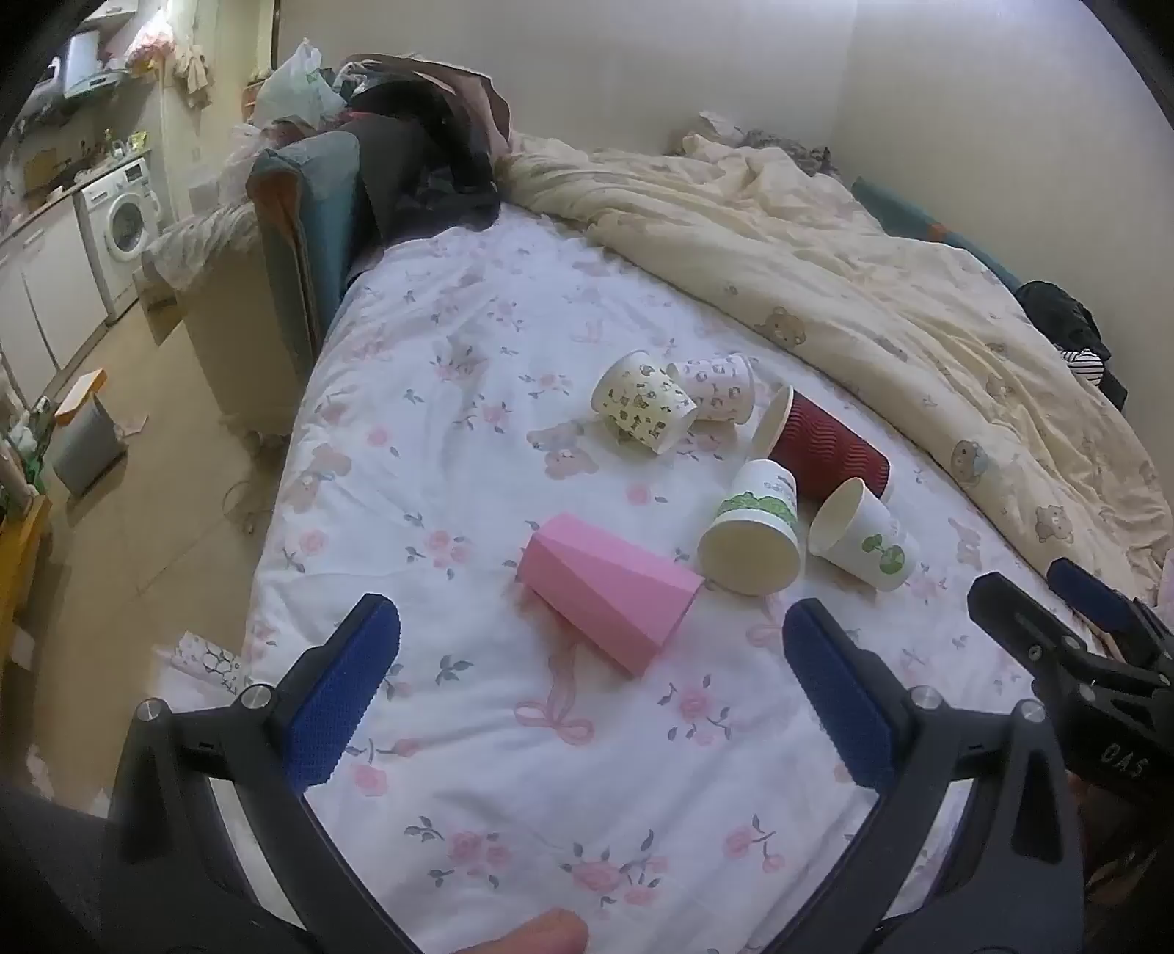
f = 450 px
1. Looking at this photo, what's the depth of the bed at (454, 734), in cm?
Approximately 20.8 cm.
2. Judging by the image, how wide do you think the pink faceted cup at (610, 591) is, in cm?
It measures about 5.7 cm.
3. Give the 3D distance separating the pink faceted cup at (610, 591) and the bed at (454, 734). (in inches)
Close to 4.7 in.
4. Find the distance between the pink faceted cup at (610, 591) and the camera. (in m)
The pink faceted cup at (610, 591) sits about 0.233 m away.
